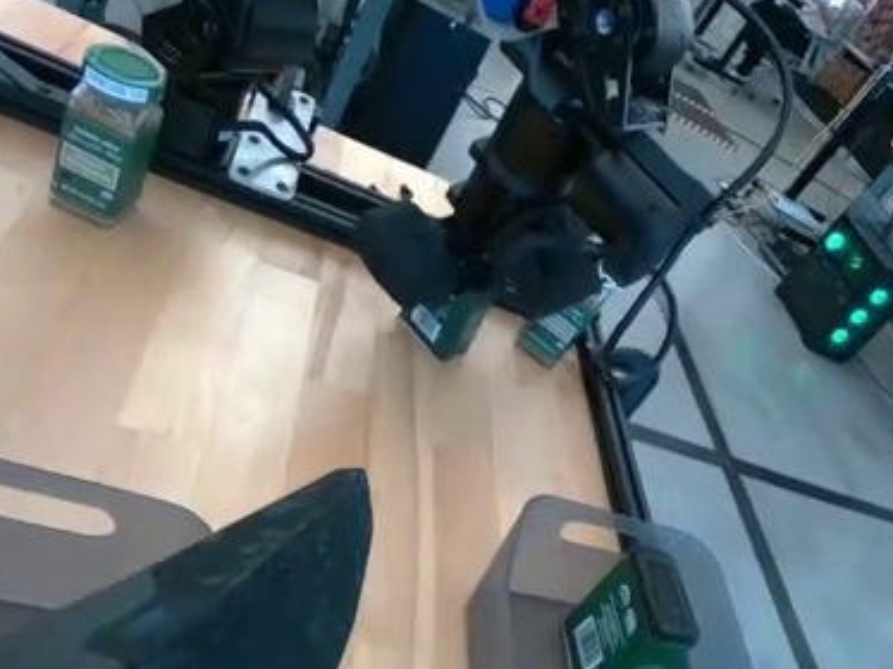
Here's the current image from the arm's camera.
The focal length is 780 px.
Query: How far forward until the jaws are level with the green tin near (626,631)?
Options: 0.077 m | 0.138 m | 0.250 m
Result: 0.250 m
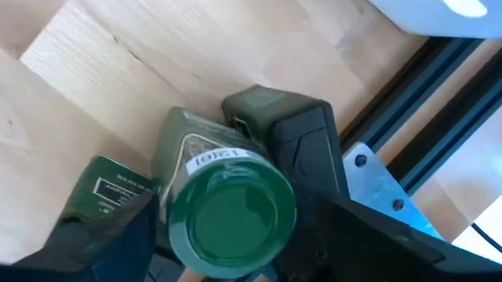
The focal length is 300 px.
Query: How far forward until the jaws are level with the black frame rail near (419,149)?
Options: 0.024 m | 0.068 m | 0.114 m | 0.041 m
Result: 0.114 m
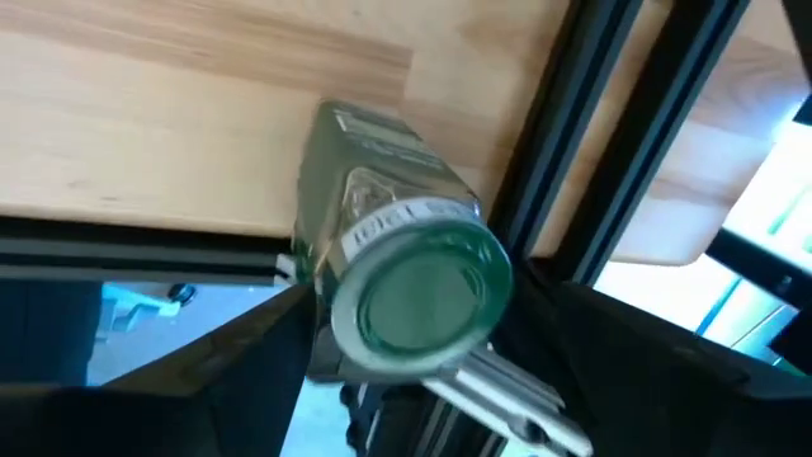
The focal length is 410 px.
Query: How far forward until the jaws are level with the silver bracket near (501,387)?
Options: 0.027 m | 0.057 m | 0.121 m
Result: 0.027 m
